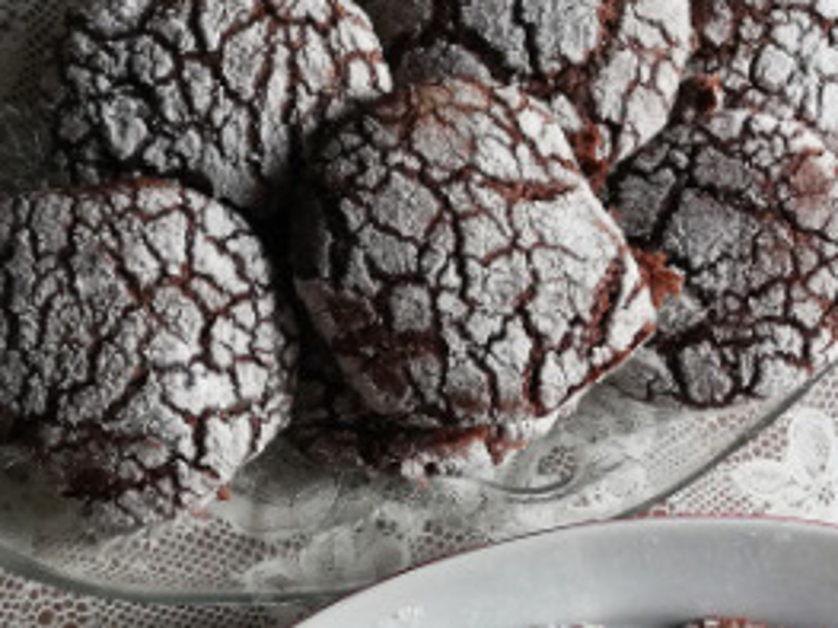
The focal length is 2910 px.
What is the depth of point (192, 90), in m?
0.548
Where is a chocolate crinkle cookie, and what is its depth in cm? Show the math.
Position in the image: (463, 262)
Edges: (355, 116), (568, 406)
Size in the image = √((568 − 355)² + (406 − 116)²) = 360 px
Real size ≈ 6.8 cm
Depth = focal length × real size / size in the image = 2910 × 6.8 / 360 = 55.0 cm
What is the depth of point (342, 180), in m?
0.548
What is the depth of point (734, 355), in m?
0.587
